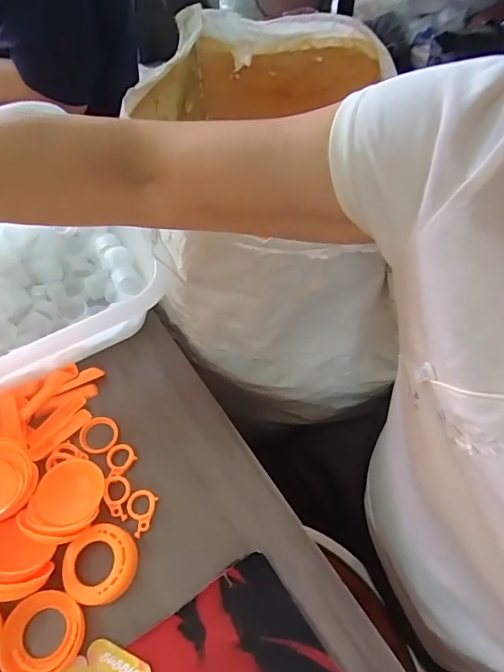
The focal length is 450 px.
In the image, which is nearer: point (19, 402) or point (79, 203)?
point (79, 203)

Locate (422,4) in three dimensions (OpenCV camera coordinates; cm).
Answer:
(71.0, -138.4, 188.2)

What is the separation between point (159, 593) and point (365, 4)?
258.8 cm

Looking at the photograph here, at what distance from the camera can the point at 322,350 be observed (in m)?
0.499

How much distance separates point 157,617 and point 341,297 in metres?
0.330

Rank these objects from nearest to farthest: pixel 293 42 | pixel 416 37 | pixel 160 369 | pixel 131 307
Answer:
pixel 131 307 → pixel 160 369 → pixel 293 42 → pixel 416 37

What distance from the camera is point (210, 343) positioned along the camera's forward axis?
18.57 inches

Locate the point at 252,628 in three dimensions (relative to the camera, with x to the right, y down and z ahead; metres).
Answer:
(0.001, 0.222, 0.341)

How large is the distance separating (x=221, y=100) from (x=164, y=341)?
0.370 metres

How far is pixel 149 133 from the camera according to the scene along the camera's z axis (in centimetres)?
28.4

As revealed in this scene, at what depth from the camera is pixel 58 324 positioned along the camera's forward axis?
0.474 metres

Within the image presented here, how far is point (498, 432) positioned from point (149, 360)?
13.45 inches

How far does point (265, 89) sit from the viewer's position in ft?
2.151

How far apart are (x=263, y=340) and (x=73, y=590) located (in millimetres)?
267

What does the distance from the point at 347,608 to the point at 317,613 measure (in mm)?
25

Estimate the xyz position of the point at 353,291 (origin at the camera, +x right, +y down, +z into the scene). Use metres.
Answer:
(0.106, -0.046, 0.472)

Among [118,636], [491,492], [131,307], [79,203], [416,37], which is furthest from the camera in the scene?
[416,37]

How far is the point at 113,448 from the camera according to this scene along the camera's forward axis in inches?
16.40

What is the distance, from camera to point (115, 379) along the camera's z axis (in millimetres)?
458

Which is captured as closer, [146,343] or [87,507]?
[87,507]

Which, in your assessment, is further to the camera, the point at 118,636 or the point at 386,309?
the point at 386,309

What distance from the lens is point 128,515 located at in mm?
383

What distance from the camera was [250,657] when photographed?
33.2cm
